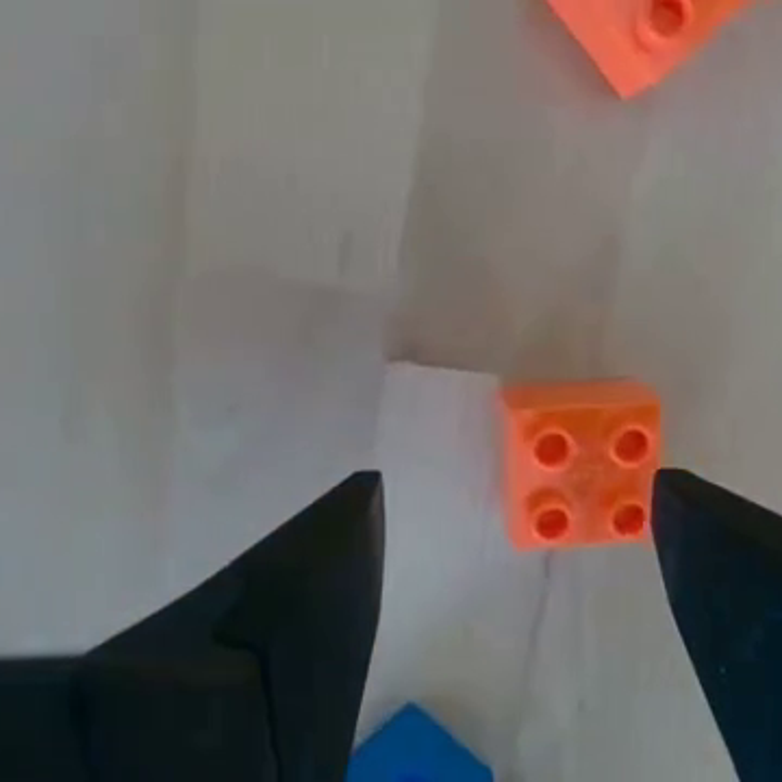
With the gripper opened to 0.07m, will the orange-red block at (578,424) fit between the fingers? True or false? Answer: true
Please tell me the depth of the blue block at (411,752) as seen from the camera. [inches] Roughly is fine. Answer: 7in
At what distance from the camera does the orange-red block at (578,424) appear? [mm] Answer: 143mm
